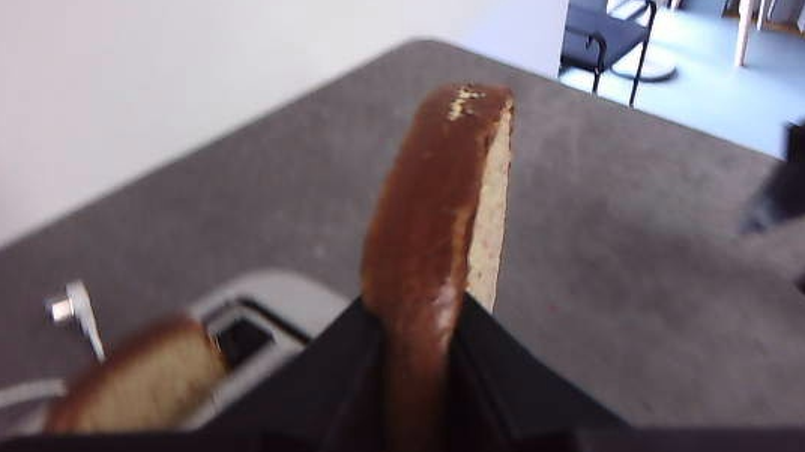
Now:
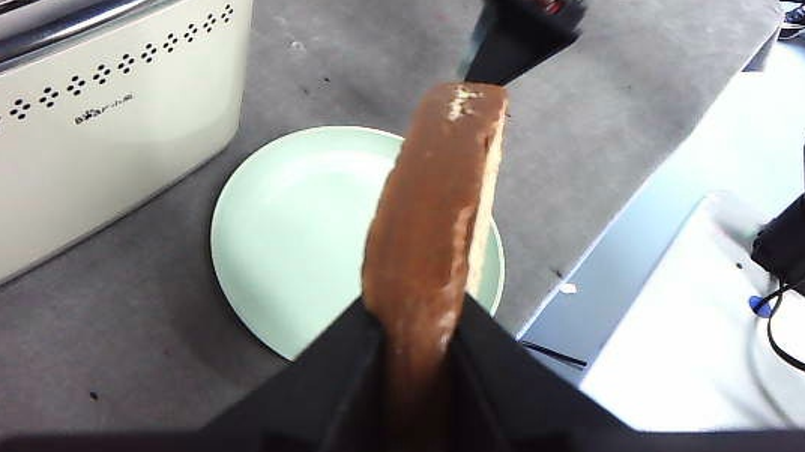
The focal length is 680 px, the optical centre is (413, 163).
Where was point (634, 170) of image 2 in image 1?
hidden
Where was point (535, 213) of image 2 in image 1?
out of view
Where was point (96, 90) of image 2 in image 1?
out of view
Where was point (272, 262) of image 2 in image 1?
out of view
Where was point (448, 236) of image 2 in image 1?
moved
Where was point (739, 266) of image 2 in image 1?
out of view
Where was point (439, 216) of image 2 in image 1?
moved
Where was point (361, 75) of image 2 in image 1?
hidden
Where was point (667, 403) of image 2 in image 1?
out of view
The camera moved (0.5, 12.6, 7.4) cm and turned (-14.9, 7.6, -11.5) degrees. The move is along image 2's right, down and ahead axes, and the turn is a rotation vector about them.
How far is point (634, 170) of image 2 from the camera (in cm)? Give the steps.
Same point in image 1: hidden, so can't triangulate
Depth by eye ≈ 61.7 cm
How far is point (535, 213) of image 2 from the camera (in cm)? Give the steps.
Same point in image 1: out of view, so can't triangulate
Depth by eye ≈ 55.1 cm
